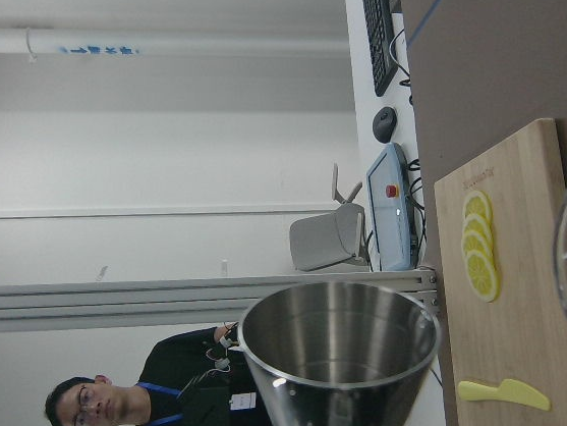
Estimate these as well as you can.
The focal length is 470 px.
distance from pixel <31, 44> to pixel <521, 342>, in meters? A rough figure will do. 2.6 m
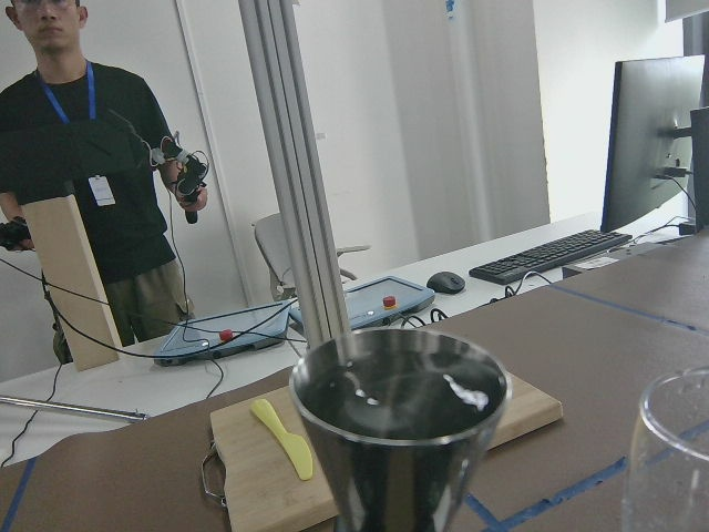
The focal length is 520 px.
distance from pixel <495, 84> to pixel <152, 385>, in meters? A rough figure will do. 2.1 m
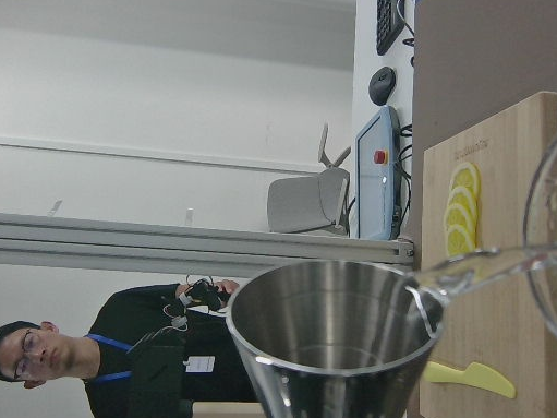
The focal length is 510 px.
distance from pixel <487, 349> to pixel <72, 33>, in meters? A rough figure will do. 2.7 m
